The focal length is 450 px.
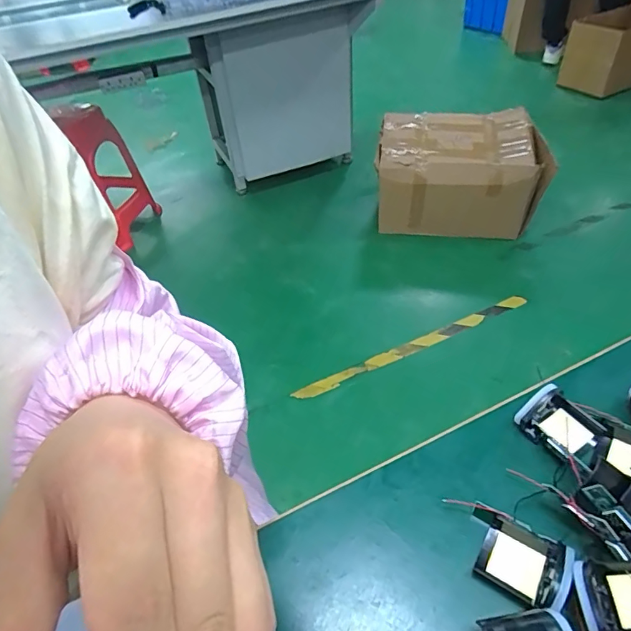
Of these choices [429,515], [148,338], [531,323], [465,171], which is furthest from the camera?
[465,171]

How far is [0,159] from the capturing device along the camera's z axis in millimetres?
214

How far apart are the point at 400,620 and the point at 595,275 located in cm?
161.8

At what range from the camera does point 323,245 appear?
1.713 metres

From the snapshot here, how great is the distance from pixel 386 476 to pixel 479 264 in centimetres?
134.7

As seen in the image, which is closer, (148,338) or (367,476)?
(148,338)

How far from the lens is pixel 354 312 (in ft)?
4.653

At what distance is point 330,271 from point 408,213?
41.2 centimetres

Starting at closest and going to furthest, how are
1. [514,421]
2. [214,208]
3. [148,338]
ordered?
[148,338], [514,421], [214,208]

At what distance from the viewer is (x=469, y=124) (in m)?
1.661

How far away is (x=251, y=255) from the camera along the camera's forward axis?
166.8 centimetres

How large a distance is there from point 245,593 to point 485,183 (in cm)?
155.1

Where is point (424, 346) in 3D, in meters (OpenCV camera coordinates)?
(0.316, 0.091, 1.293)

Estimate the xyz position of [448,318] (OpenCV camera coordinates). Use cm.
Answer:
(40.1, 0.8, 134.6)

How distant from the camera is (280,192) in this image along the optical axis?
200.8 cm

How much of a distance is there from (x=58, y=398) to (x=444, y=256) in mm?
1482

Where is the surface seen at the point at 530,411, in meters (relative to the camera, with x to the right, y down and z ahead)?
(0.140, 0.063, 0.291)

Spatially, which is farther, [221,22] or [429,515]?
[221,22]

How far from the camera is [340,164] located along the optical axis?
203.9 cm

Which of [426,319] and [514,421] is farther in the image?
[426,319]

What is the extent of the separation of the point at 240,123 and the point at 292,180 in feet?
1.161

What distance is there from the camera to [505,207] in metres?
1.508

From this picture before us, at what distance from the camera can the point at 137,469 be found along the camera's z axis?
0.118m
